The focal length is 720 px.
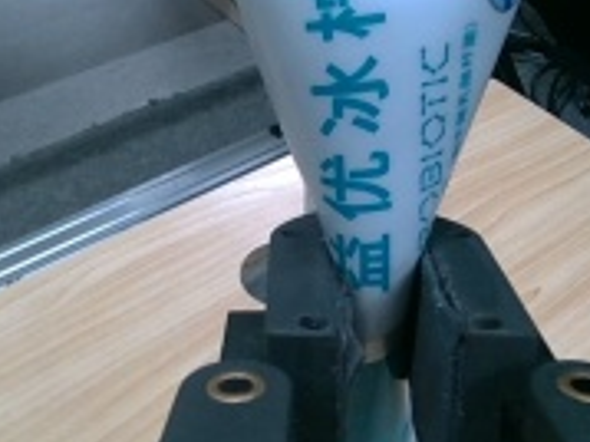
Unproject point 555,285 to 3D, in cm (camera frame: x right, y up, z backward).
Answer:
(15.2, -3.7, -41.6)

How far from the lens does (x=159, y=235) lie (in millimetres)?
445

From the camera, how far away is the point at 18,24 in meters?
1.77

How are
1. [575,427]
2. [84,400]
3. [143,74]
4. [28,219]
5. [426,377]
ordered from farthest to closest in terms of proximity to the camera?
1. [143,74]
2. [28,219]
3. [84,400]
4. [426,377]
5. [575,427]

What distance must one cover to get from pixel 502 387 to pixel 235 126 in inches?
57.43

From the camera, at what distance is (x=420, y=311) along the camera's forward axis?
0.305 ft

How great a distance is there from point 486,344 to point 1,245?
131.5 cm

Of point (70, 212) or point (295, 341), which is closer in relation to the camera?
point (295, 341)

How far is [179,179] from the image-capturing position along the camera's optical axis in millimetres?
1386

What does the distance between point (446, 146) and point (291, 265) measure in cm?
2.5

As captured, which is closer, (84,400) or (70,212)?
(84,400)

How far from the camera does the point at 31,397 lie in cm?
36.5

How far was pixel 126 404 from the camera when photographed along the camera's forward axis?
0.36 meters

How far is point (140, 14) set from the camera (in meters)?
1.80

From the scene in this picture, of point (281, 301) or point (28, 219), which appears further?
point (28, 219)

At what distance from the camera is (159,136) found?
1483 millimetres

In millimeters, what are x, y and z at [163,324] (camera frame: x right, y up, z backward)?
(-73, -58, -398)

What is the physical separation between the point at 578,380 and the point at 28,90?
5.420ft

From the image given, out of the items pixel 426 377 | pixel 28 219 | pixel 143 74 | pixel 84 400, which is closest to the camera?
pixel 426 377

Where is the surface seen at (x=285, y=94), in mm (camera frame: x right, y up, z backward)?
(-1, 14, -77)

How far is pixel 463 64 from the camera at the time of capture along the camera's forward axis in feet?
0.24

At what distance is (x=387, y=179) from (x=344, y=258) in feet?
0.04

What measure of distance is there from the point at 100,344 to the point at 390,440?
0.31 m
